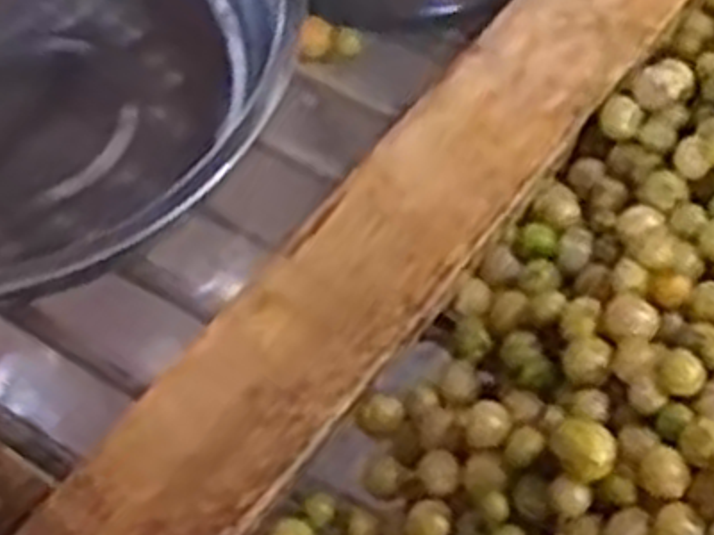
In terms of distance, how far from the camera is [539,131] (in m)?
0.510

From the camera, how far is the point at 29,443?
0.498m

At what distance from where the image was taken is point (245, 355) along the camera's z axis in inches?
18.53

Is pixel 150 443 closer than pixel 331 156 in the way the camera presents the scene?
Yes

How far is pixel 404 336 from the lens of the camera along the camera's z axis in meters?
0.465

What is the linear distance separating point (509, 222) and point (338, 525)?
133 mm

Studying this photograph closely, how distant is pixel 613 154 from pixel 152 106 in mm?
211

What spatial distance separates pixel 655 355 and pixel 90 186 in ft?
0.906

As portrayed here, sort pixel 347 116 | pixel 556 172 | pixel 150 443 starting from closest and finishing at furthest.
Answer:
pixel 150 443
pixel 556 172
pixel 347 116

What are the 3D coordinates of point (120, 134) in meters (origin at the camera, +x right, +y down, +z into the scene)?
(-0.104, -0.059, 0.575)

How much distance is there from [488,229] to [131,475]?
158 mm

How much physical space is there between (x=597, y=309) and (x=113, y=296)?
210mm

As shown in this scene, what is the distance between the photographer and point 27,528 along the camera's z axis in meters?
0.447

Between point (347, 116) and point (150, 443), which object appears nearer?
point (150, 443)

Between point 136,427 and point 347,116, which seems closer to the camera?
point 136,427

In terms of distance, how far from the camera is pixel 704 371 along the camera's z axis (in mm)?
404

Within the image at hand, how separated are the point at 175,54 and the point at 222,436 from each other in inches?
7.90

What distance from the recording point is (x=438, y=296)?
1.554ft

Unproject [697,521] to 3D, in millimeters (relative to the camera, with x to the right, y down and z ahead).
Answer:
(102, 76, 379)

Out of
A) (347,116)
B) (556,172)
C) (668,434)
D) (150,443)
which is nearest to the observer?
(668,434)

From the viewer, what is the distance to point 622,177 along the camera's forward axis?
1.613 feet

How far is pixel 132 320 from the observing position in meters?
0.557

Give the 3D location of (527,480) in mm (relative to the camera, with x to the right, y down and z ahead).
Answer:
(56, 69, 414)
